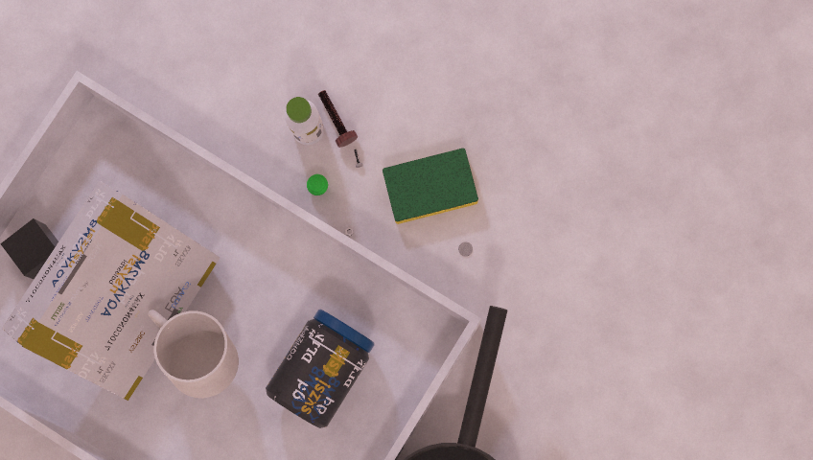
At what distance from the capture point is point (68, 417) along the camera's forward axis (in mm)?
1677

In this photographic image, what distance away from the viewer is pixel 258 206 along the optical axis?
1710 millimetres

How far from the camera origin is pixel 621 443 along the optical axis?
1.649m

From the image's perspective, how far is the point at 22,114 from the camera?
1.744 m

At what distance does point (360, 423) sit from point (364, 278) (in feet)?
0.603

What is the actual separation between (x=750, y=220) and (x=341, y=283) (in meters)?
0.529

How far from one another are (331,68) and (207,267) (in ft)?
1.026

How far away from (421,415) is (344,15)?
1.776 feet

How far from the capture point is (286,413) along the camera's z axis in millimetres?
1667

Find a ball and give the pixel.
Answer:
(317,184)

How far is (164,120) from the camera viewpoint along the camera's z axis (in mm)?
1735

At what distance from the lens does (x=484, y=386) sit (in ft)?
5.119

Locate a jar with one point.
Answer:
(319, 369)

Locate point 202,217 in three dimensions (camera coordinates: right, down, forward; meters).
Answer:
(-0.264, -0.017, 1.710)

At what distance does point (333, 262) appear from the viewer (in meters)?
1.695

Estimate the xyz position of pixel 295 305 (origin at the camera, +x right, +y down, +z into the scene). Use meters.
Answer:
(-0.142, 0.096, 1.688)
